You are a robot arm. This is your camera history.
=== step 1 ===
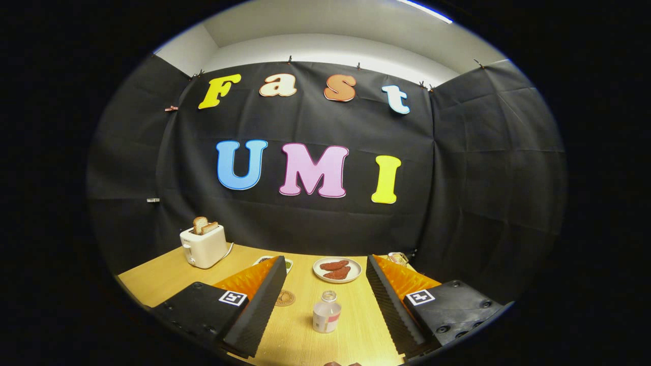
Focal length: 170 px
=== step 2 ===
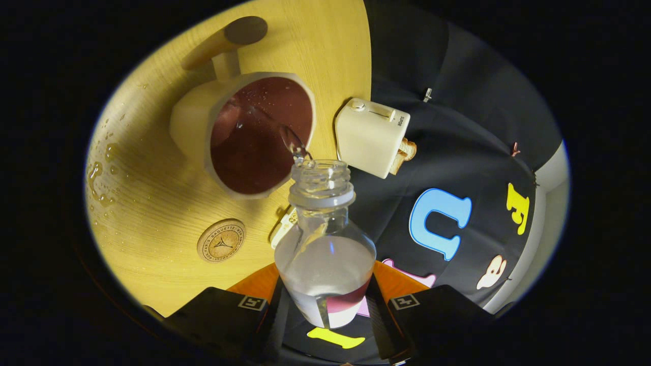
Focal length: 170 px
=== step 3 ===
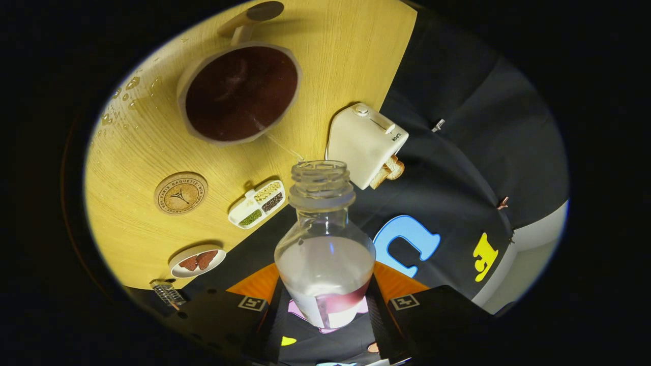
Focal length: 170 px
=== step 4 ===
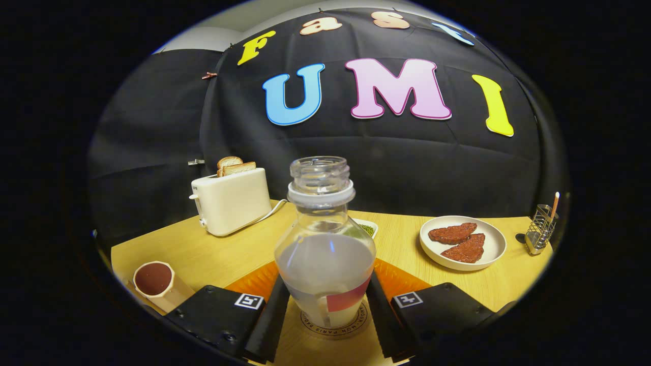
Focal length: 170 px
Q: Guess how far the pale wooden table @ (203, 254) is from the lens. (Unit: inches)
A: 10.7
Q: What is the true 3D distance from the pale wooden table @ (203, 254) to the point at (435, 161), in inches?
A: 27.7
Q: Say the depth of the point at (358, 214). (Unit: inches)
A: 18.5
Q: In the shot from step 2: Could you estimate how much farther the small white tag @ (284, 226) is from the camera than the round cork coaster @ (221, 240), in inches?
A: 6.0
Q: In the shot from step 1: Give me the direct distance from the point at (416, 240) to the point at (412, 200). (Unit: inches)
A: 12.6
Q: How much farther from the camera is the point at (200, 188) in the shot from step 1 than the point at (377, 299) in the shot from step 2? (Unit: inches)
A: 27.7
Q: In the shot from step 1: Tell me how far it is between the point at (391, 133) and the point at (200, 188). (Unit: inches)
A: 47.6
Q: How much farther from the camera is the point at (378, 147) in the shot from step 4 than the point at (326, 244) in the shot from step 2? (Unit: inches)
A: 16.7
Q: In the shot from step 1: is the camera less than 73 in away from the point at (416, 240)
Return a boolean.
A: True
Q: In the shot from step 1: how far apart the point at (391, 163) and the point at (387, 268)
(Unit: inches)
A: 34.5
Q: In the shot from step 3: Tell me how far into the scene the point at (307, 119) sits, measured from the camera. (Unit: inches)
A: 12.3
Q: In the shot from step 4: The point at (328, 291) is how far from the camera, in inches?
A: 3.0
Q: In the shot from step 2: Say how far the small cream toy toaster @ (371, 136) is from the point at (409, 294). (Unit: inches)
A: 13.1
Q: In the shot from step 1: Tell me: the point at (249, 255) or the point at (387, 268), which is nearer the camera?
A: point at (387, 268)
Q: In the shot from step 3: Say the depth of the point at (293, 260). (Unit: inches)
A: 3.3
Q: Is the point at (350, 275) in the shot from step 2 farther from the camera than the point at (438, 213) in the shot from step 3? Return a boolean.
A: False
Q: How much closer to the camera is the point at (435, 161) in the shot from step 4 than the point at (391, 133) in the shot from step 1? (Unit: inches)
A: 17.6
